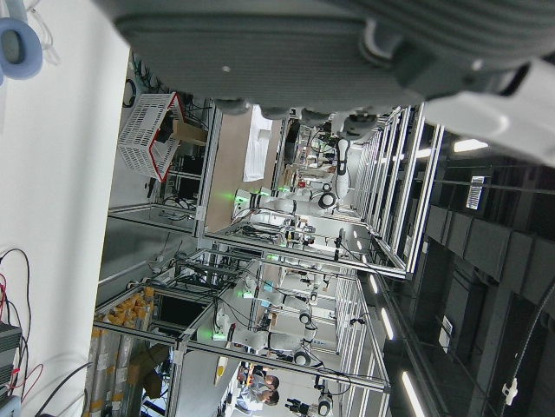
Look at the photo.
In this image, which is closer: pixel (61, 345) or pixel (6, 245)?
pixel (6, 245)

In this image, which is closer: pixel (149, 20) or pixel (7, 381)?
pixel (149, 20)

In this image, which is closer: pixel (48, 388) or pixel (379, 42)?
pixel (379, 42)

Say the depth of pixel (83, 172). [metres] Number only.
0.987

How long would a straight line from pixel (149, 20) to pixel (61, 345) be in metres? Number only.
1.129

Please determine how far apart pixel (379, 42) and pixel (6, 245) are. [metres] Number only.
0.999

